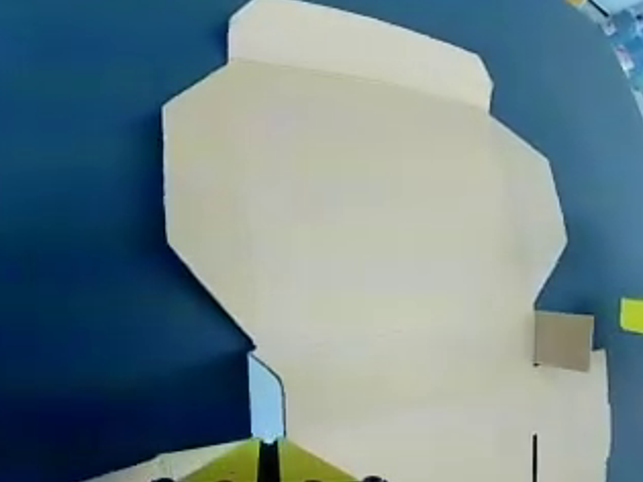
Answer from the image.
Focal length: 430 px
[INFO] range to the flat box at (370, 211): 214 millimetres
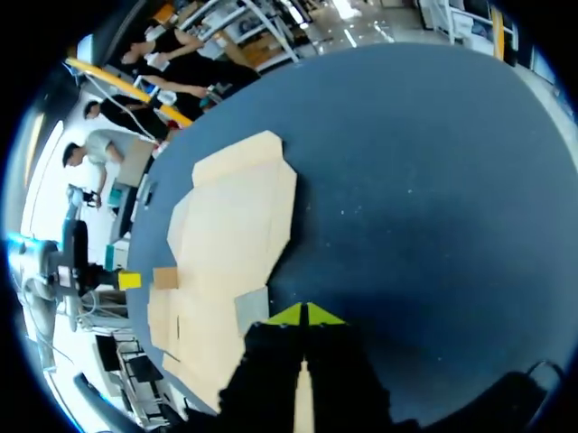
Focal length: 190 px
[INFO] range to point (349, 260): 148 millimetres
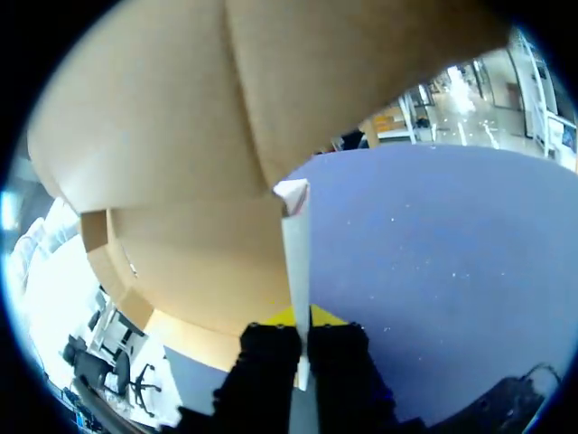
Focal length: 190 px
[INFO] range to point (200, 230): 104 millimetres
